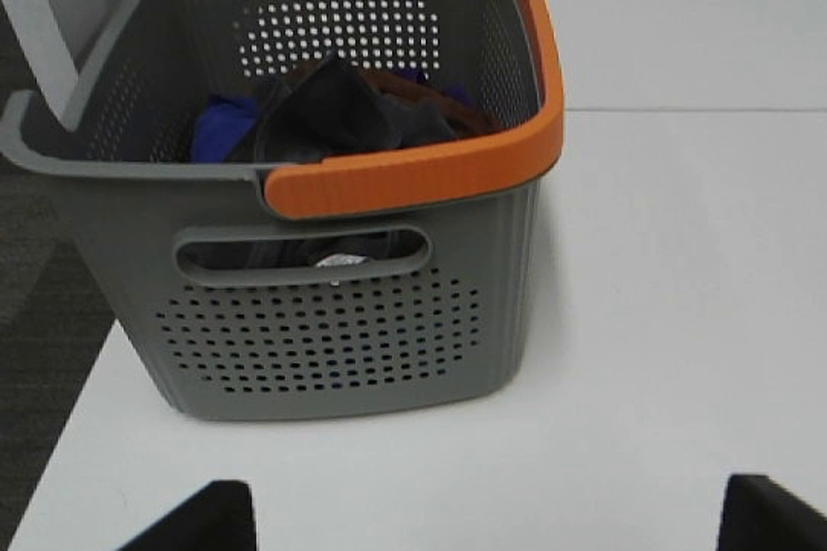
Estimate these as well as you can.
Question: Ignoring left-right and up-down, how far ahead of the fingers along the gripper's pointing direction is the grey perforated basket at (353, 321) (cm)? Roughly is fine. Number only.
Answer: 28

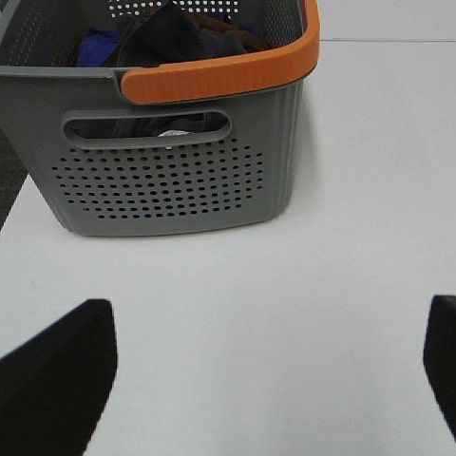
Question: Ignoring left-right and up-down, how far ahead of the fingers along the gripper's pointing direction is the towel at (162, 32) (cm)? Roughly is fine. Number only.
Answer: 43

